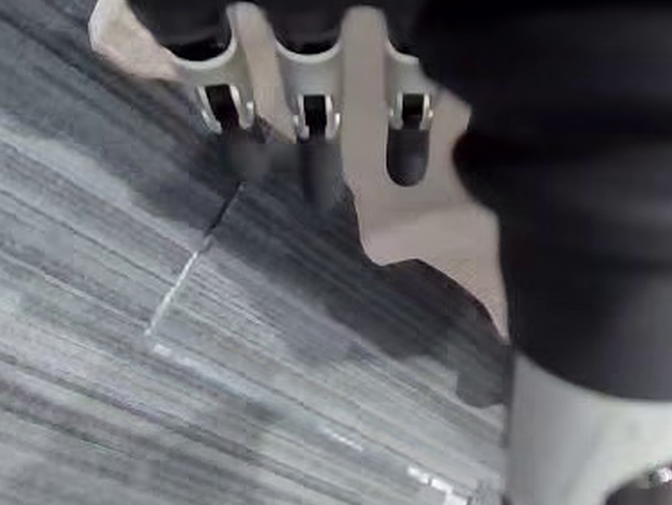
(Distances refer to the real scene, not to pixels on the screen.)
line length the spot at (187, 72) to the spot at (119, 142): 48.2 centimeters.
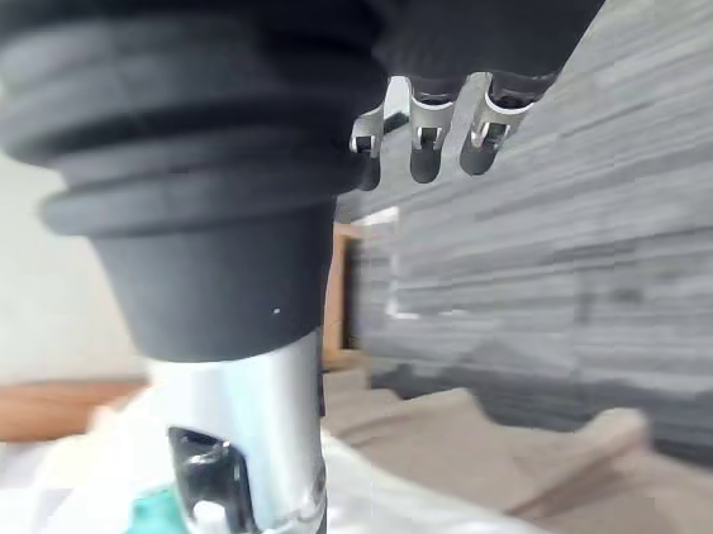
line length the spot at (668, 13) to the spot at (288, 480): 90.7 centimeters.
